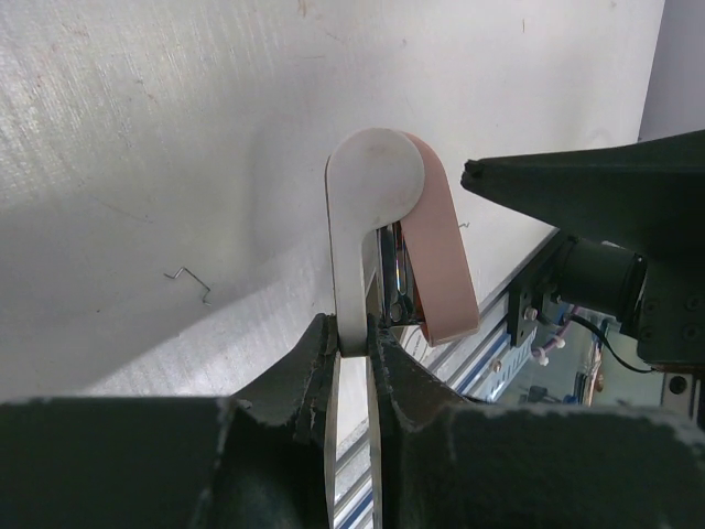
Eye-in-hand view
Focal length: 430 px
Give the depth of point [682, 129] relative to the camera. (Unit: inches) Approx. 21.8 inches.
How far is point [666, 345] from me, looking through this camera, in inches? Approx. 5.5 inches.
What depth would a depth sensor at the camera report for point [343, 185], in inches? Approx. 4.4 inches.
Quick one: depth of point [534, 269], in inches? Approx. 14.0 inches.
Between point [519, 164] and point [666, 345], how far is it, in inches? Approx. 3.1 inches.
